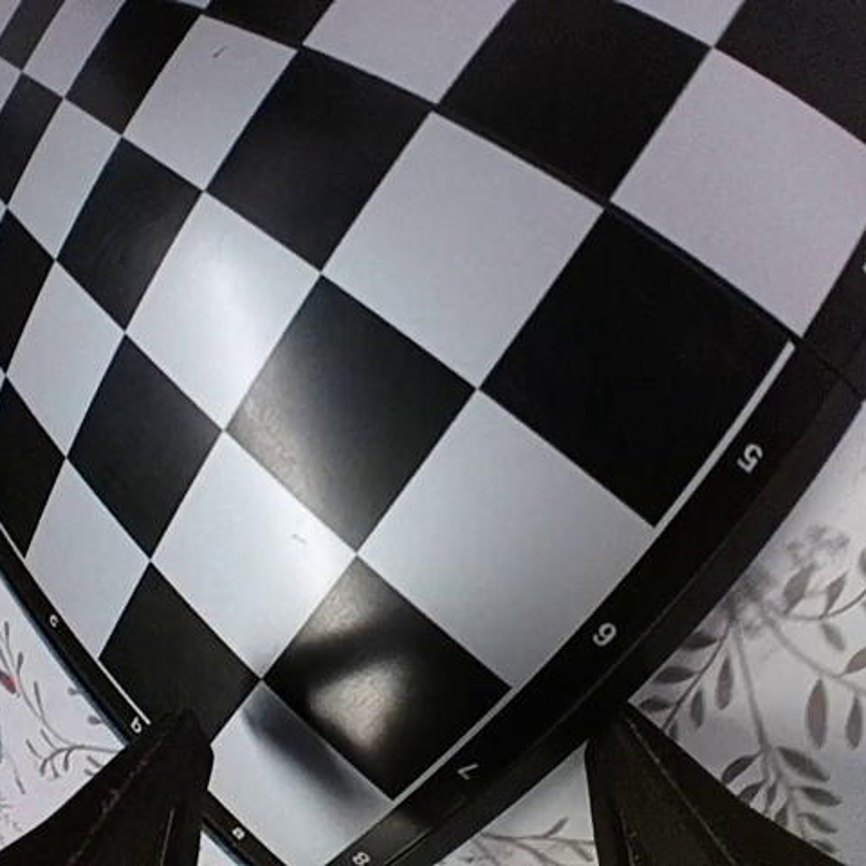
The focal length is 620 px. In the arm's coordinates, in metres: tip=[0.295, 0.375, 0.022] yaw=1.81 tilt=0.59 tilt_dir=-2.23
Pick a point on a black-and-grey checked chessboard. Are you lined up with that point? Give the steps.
Black-and-grey checked chessboard: at (340, 334)
Going straight down, the gripper lands at: (396, 740)
Gap right in the image ≈ -0.006 m
Gap up in the image ≈ 0.067 m
Image right, in the arm's axes = (cos(yaw), sin(yaw)) = (cos(1.81), sin(1.81)) = (-0.237, 0.972)
Image up, in the arm's axes = (-sin(yaw), cos(yaw)) = (-0.972, -0.237)
Move = gap right × image right + gap up × image up = -0.006 × (-0.237, 0.972) + 0.067 × (-0.972, -0.237) = (-0.064, -0.022) m
New position = tip + move = (0.295, 0.375) + (-0.064, -0.022) = (0.231, 0.353) m
Length of the move = √((-0.064)² + (-0.022)²) = 0.068 m
Lined up (within 0.02 m)? 0.068 ≥ 0.02, so no
